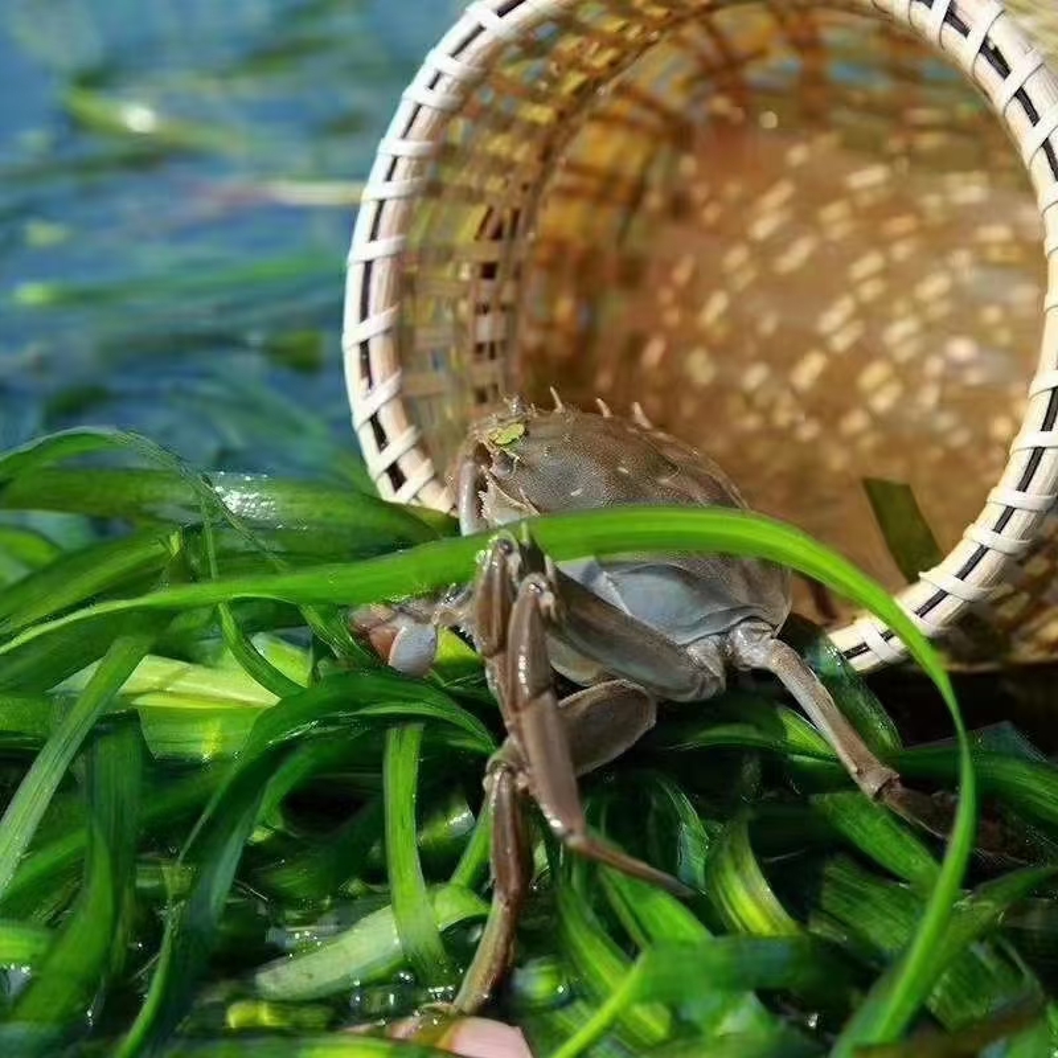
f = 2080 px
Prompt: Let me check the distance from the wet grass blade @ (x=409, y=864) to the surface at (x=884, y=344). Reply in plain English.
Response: ~23.3 cm

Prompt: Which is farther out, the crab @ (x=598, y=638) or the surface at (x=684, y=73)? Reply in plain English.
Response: The surface at (x=684, y=73) is the more distant one.

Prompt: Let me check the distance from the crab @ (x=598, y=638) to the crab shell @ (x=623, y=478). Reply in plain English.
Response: Best guess: 4.5 cm.

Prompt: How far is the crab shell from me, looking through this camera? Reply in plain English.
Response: The crab shell sits about 40.8 cm away.

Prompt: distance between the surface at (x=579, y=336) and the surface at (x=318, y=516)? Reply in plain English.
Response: They're about 13.8 cm apart.

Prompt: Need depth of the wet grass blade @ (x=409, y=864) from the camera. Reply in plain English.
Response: That's 37.5 cm.

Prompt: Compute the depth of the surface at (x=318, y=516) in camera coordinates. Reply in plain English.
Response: Maybe 43.6 cm.

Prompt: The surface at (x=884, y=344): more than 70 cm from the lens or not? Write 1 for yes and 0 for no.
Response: 0

